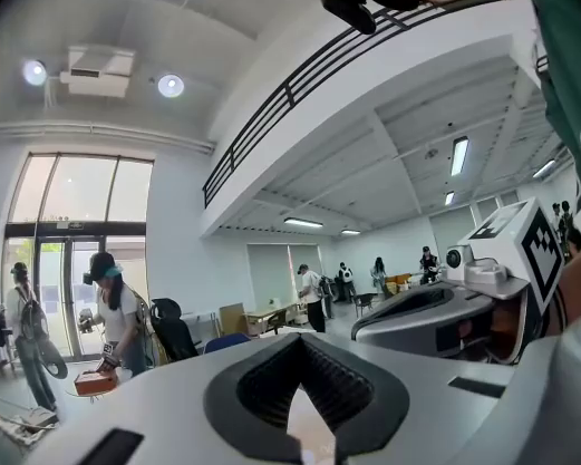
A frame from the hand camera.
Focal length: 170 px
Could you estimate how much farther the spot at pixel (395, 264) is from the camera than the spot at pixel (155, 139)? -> 135 cm.
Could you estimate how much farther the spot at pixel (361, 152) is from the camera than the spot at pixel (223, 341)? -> 112 cm.
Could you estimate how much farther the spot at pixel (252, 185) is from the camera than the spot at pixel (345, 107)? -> 91 cm.
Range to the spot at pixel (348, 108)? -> 114 cm.
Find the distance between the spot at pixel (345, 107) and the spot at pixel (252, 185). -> 132 cm.
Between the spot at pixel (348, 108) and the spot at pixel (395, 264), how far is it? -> 463 cm.
